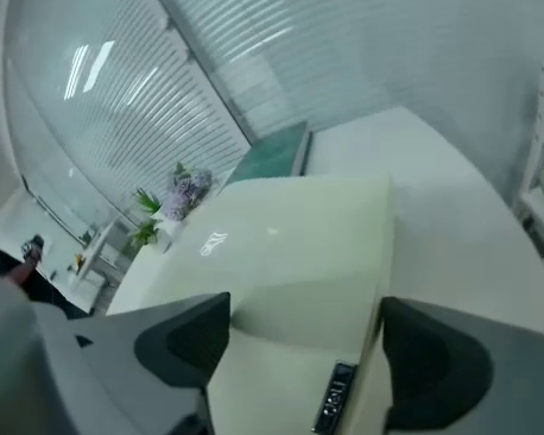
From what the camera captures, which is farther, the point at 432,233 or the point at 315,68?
the point at 315,68

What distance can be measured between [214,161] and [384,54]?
0.682m

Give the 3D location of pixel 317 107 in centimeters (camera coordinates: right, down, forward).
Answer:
(13.3, -34.3, 48.8)

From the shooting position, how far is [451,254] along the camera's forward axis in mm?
109

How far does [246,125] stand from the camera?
23.20 inches

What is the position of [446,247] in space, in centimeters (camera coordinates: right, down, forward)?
(15.5, 3.1, 11.6)

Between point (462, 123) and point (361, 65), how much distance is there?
14.87 inches

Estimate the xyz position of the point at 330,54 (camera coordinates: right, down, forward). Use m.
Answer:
(0.150, -0.470, 0.380)

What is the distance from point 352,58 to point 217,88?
44.3cm

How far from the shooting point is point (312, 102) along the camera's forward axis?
1.588 feet

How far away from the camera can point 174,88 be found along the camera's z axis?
53.1cm

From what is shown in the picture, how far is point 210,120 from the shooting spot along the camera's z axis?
593 mm

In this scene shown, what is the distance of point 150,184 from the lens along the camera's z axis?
32.41 inches

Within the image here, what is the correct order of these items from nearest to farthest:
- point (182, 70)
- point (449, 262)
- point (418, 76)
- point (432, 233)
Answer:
point (449, 262), point (432, 233), point (418, 76), point (182, 70)

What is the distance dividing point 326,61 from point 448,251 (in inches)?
22.29

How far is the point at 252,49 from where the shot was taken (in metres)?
0.431

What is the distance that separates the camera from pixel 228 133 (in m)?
0.609

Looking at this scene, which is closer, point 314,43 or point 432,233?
point 432,233

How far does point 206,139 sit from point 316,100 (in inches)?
16.66

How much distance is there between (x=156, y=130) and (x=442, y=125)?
3.434 ft

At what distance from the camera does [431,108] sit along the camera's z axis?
354 millimetres

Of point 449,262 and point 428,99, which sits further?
point 428,99

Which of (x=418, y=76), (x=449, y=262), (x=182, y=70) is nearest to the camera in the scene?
(x=449, y=262)
